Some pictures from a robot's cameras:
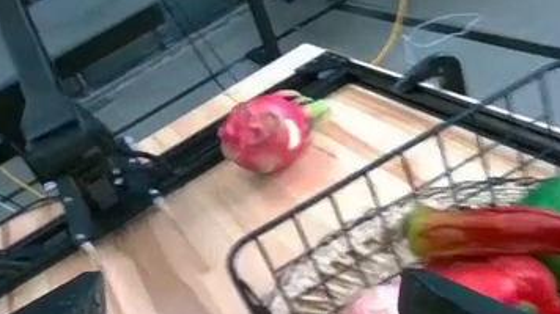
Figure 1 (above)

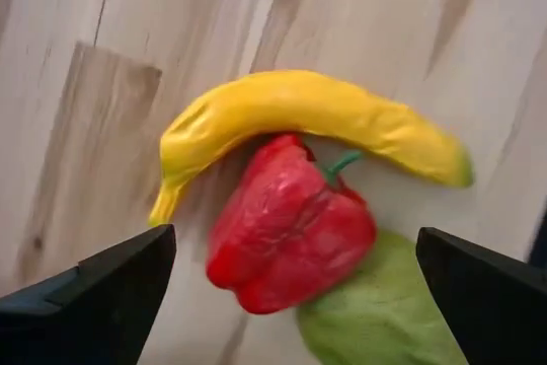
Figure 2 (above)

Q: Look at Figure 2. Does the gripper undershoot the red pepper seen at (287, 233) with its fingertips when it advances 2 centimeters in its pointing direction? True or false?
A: true
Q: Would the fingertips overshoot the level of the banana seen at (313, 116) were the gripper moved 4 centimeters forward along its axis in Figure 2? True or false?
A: false
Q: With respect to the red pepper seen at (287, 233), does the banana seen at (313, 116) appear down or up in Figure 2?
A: up
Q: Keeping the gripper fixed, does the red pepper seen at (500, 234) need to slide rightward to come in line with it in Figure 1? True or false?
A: false
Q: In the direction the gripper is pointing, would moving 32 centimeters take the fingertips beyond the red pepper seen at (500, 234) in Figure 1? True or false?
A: true
